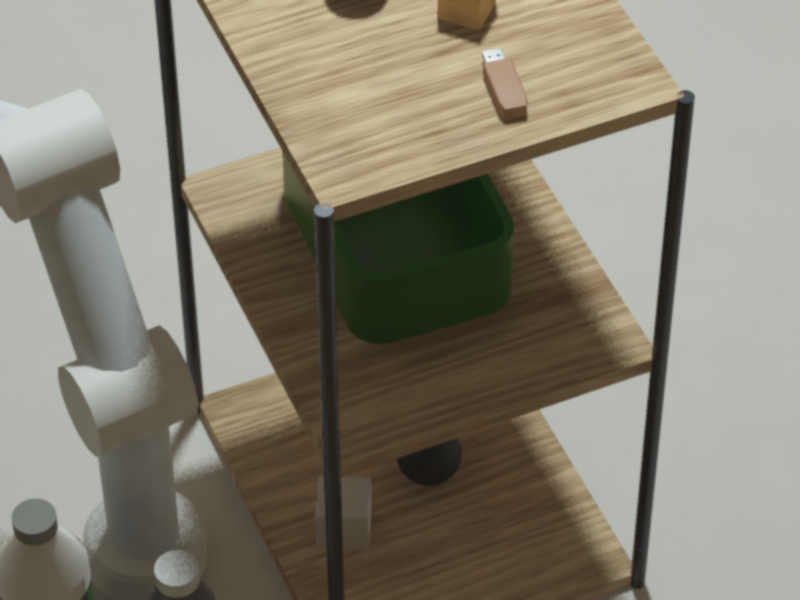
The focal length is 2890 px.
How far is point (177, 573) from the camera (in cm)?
194.1
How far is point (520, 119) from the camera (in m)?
1.729
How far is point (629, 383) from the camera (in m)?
2.238
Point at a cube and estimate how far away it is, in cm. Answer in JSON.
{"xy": [352, 513], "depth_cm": 209.0}
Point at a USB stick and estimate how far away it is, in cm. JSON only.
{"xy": [504, 84], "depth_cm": 173.4}
